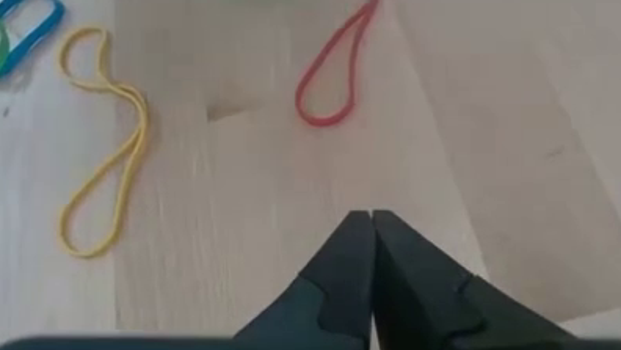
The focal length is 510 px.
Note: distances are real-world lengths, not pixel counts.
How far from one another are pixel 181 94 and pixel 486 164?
14.0 centimetres

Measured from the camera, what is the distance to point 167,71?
24.7 centimetres

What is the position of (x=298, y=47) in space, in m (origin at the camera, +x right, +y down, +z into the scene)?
(-0.005, -0.059, 0.233)

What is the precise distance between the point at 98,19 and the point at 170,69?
2.60 inches

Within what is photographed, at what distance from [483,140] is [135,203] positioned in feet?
0.477

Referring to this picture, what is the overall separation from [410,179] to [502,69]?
0.197 ft

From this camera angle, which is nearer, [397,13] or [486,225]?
[486,225]

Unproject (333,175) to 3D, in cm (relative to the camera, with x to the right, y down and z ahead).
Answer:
(0.9, 0.0, 20.1)

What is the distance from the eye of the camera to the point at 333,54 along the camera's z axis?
0.226m

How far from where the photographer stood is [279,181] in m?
0.206

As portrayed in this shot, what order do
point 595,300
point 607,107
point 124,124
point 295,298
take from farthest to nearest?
point 124,124 → point 607,107 → point 595,300 → point 295,298

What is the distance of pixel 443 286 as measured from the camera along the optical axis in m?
0.072

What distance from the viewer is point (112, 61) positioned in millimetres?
259

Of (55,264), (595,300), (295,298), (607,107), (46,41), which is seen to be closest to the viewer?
(295,298)

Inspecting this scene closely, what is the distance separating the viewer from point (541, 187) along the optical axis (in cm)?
17.9

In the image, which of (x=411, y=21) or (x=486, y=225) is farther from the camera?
(x=411, y=21)

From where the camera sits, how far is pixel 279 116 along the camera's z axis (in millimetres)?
219

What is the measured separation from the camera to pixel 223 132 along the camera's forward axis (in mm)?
223

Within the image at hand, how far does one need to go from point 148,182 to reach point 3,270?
0.240 ft

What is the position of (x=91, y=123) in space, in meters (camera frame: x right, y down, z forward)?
(-0.106, -0.025, 0.245)

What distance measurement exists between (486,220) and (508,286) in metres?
0.024

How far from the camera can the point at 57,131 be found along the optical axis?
24.9cm

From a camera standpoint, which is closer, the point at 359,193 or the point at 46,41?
the point at 359,193
